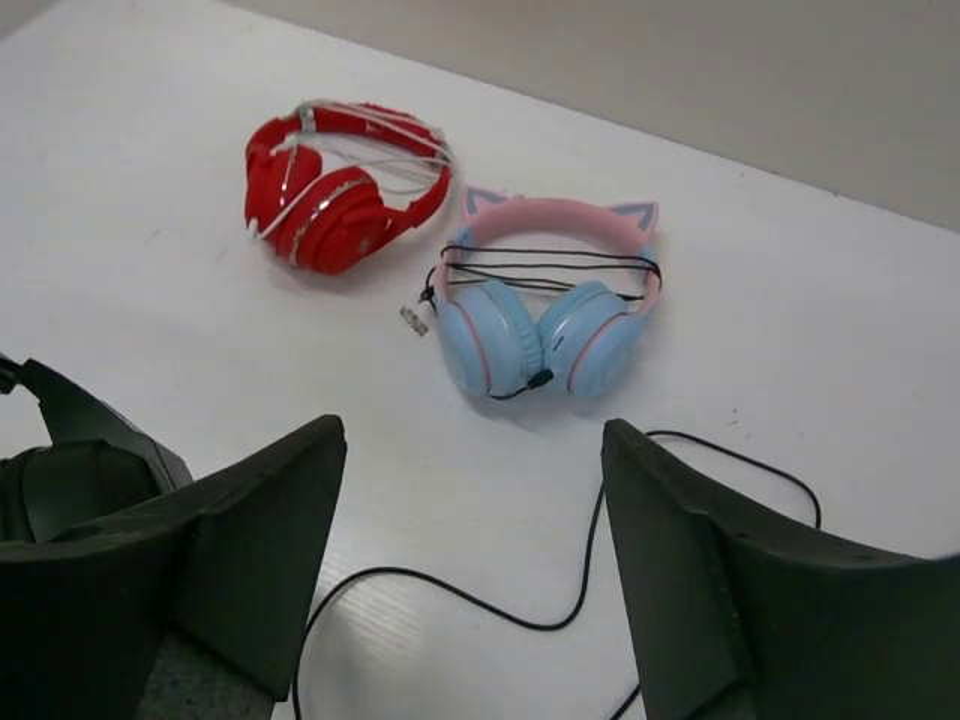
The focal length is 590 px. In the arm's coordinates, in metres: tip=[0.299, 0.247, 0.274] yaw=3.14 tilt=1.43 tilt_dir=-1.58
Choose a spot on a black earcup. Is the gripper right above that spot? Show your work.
Black earcup: at (57, 488)
Going straight down, the gripper lands at: (473, 603)
Error right in the image: about -0.110 m
Error up in the image: about -0.011 m, after correcting for the viewing angle (in raw pixels, the point is above the landing spot)
Image right, in the arm's axes = (cos(yaw), sin(yaw)) = (cos(3.14), sin(3.14)) = (-1.000, 0.002)
Image up, in the arm's axes = (-sin(yaw), cos(yaw)) = (-0.002, -1.000)
Move = error right * image right + error up * image up = -0.110 * (-1.000, 0.002) + (-0.011) * (-0.002, -1.000) = (0.110, 0.011) m
New position = tip + move = (0.299, 0.247) + (0.110, 0.011) = (0.409, 0.258) m
Distance to move = sqrt(0.110^2 + 0.011^2) = 0.111 m
Lined up (within 0.02 m)? 0.111 >= 0.02, so no
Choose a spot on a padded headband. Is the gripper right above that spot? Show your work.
Padded headband: at (621, 228)
Going straight down, the gripper lands at: (473, 603)
Error right in the image: about 0.118 m
Error up in the image: about 0.287 m
Image right, in the arm's axes = (cos(yaw), sin(yaw)) = (cos(3.14), sin(3.14)) = (-1.000, 0.002)
Image up, in the arm's axes = (-sin(yaw), cos(yaw)) = (-0.002, -1.000)
Move = error right * image right + error up * image up = 0.118 * (-1.000, 0.002) + 0.287 * (-0.002, -1.000) = (-0.119, -0.287) m
New position = tip + move = (0.299, 0.247) + (-0.119, -0.287) = (0.180, -0.040) m
Distance to move = sqrt((-0.119)^2 + (-0.287)^2) = 0.311 m
Lined up (within 0.02 m)? 0.311 >= 0.02, so no
